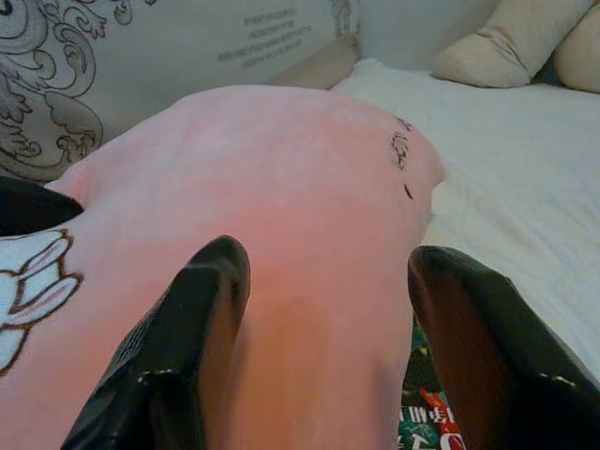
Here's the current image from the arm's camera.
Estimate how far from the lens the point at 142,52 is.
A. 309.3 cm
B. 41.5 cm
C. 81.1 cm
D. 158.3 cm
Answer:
B
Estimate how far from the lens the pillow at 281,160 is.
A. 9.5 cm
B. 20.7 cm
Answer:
B
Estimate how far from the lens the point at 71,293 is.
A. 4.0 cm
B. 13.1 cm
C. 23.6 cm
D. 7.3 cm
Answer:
B
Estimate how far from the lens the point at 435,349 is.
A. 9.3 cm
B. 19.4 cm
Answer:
A
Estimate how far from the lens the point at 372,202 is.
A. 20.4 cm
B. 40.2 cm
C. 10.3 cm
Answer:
A
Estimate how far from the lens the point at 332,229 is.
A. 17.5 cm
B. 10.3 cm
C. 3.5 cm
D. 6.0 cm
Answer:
A
